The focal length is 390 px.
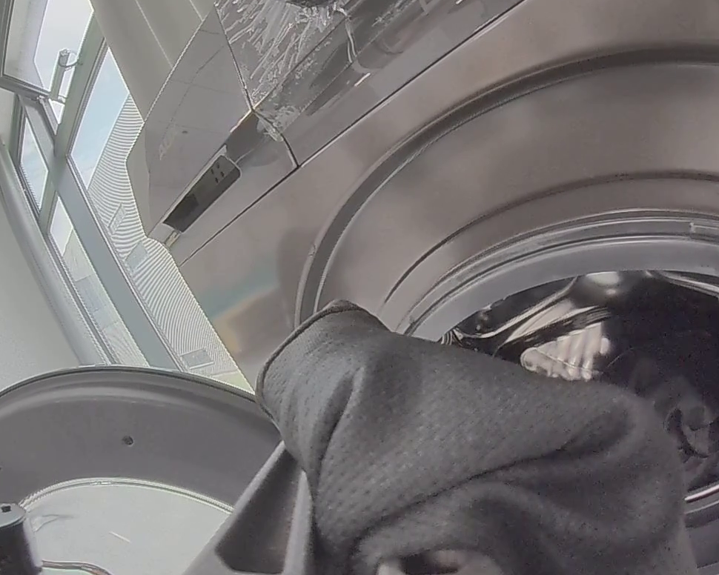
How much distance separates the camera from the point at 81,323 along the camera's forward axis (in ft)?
10.521

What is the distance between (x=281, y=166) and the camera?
21.9cm

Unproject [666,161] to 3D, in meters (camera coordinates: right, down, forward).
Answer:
(0.126, -0.046, 0.127)

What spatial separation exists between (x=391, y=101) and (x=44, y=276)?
4255 mm

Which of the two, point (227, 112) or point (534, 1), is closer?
point (534, 1)

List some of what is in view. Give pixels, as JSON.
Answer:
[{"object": "garment", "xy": [465, 485]}]

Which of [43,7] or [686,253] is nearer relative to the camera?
[686,253]

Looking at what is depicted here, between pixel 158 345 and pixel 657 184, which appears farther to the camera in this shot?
pixel 158 345

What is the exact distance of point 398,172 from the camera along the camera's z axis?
188 millimetres

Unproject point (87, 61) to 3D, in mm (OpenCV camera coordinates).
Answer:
(-1476, -1179, 1557)

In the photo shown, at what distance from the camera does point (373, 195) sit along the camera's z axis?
0.667 feet

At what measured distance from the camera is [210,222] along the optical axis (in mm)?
288

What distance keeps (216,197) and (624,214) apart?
254mm

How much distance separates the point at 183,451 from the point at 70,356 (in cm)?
419.8

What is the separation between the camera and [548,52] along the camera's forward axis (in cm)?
12.4

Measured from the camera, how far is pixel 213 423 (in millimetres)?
274

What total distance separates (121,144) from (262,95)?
83.14 inches

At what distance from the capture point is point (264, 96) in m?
0.190
